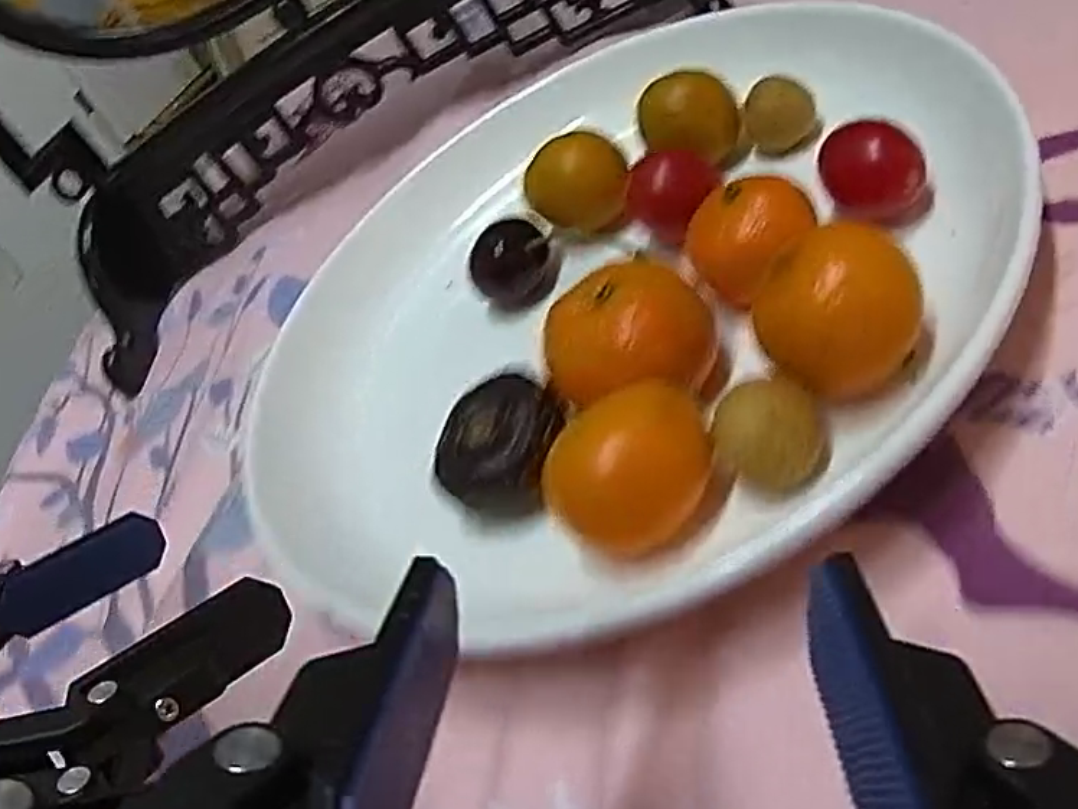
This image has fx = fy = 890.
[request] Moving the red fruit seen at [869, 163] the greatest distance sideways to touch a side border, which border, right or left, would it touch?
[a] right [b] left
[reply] b
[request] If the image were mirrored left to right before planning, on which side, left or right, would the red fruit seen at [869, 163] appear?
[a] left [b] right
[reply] a
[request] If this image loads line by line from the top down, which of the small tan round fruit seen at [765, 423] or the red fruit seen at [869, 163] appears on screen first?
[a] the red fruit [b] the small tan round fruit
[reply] a
